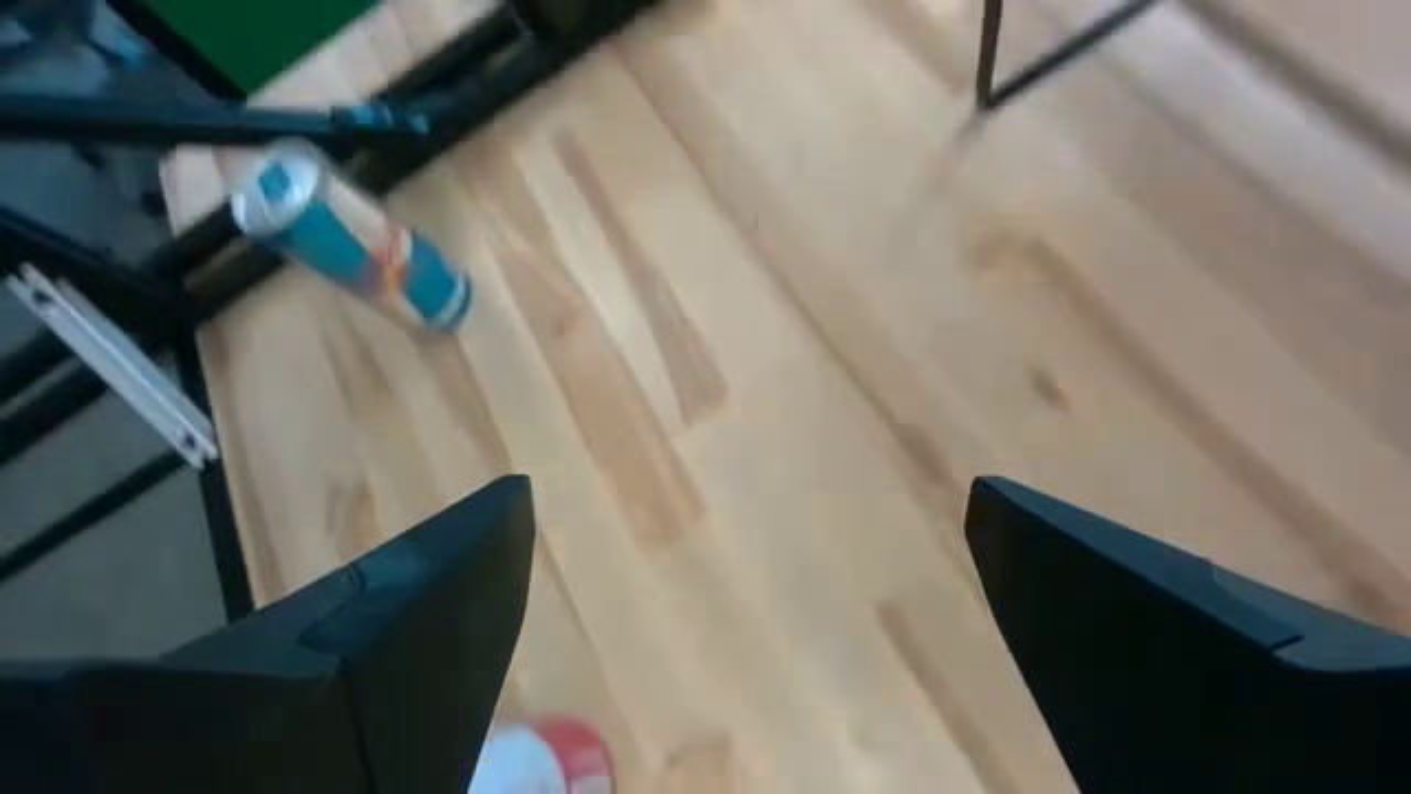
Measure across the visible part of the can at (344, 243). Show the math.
True size ≈ 13.8 cm
Opposite edges: (252, 168), (450, 329)
Size in the image = √((450 - 252)² + (329 - 168)²) = 255 px
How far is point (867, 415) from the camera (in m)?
0.366
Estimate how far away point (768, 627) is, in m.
0.347
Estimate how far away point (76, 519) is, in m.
1.710
